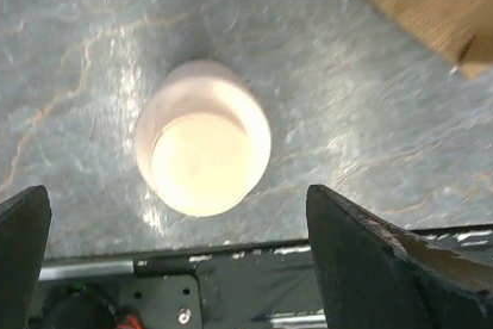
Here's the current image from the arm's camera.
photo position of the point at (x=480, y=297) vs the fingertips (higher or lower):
Lower.
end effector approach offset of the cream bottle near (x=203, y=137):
45 mm.
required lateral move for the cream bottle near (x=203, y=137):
Right.
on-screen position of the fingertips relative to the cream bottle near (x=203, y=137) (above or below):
Below.
